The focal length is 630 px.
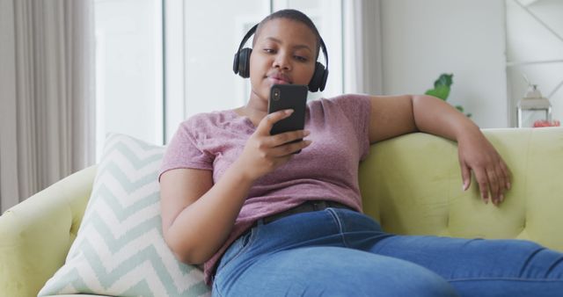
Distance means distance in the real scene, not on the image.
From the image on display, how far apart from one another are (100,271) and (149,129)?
10.0 feet

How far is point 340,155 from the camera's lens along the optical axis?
1327 mm

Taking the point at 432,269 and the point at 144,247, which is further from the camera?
the point at 144,247

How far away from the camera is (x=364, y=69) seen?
16.5 feet

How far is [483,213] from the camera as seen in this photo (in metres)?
1.41

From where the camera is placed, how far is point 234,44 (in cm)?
474

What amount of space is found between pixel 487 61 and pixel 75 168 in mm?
3633

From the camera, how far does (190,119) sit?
140 centimetres

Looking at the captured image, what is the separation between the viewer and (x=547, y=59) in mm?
4891

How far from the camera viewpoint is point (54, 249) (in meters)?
1.36

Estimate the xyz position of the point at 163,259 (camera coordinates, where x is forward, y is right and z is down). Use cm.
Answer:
(128, -24, 23)

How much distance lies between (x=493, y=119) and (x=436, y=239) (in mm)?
4197

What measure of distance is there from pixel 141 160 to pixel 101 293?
1.08 feet

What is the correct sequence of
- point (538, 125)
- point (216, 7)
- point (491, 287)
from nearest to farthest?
point (491, 287), point (538, 125), point (216, 7)

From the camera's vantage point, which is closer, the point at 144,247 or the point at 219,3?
the point at 144,247

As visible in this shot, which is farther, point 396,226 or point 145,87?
point 145,87

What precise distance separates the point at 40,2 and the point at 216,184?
1.69m

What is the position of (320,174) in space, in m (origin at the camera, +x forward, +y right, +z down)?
(1.29, 0.08, 0.05)

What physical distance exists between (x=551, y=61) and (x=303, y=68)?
159 inches

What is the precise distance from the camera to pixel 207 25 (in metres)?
4.66

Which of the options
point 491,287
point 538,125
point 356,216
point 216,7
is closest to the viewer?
point 491,287

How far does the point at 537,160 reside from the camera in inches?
55.1

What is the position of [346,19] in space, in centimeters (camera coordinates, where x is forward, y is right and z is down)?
(507, 52, -103)
